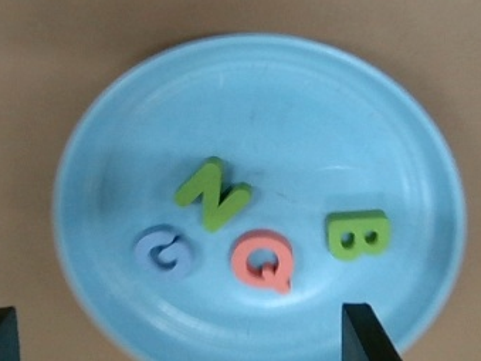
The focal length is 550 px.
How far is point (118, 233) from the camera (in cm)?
29.2
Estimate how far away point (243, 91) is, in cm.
26.5
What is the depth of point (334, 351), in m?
0.292
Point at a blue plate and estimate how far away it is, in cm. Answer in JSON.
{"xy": [327, 112], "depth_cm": 26.4}
